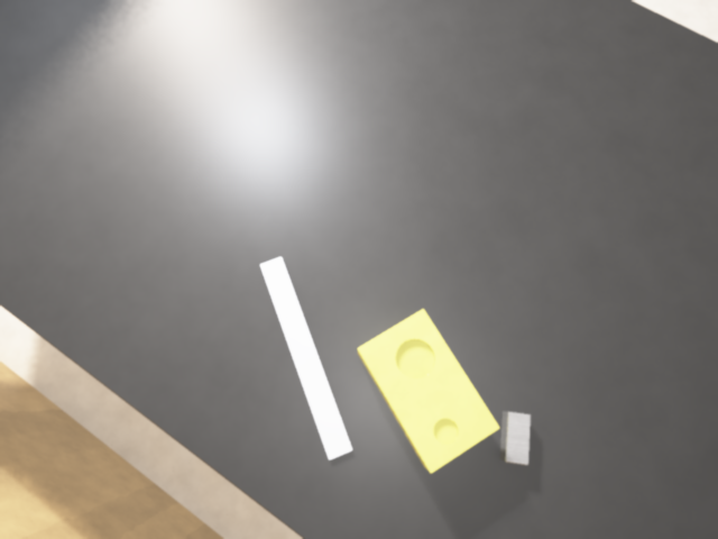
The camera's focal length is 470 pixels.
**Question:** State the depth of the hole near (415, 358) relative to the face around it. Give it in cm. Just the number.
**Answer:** 0.7

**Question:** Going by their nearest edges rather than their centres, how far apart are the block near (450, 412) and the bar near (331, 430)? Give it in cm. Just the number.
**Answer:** 5.0

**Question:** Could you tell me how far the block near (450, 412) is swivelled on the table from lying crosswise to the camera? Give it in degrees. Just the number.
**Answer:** 59

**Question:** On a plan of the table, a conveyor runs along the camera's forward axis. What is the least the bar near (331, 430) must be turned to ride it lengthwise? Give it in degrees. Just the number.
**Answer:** 21

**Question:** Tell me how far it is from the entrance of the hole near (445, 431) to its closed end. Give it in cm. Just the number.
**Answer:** 0.6

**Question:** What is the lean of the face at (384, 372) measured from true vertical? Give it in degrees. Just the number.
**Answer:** 90

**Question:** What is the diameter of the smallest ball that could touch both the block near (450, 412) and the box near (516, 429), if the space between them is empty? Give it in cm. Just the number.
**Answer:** 1.9

